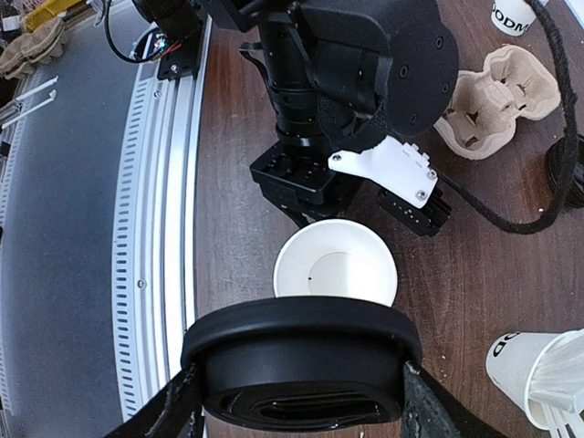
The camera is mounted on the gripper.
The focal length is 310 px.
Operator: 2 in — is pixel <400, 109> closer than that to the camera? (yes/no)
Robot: no
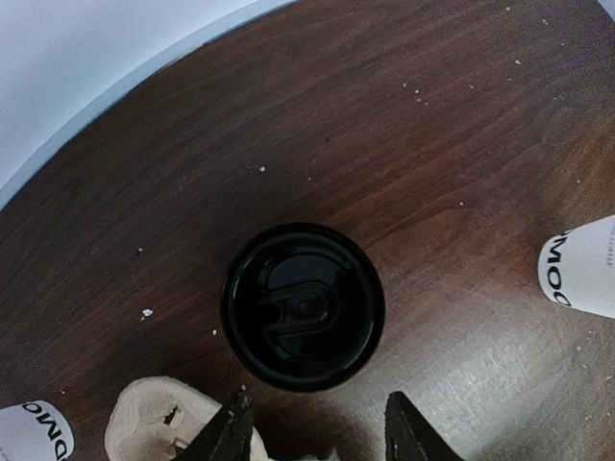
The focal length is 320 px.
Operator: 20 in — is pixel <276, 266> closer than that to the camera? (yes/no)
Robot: yes
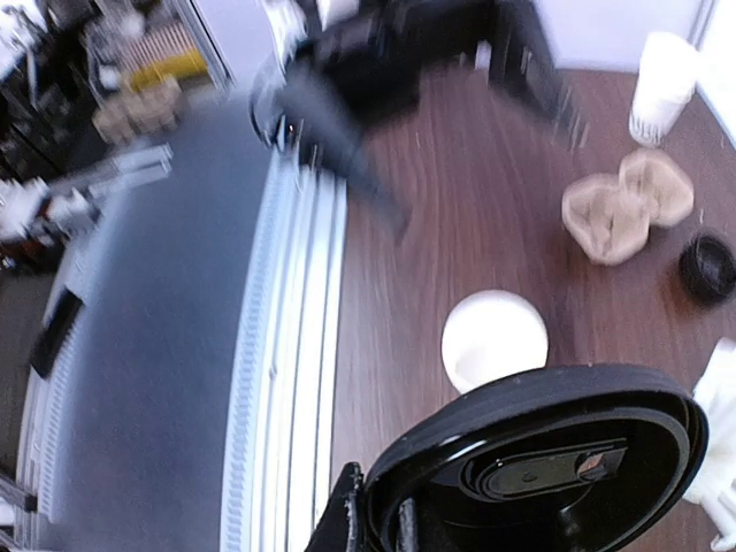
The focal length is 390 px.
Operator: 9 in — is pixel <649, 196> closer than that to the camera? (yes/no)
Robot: no
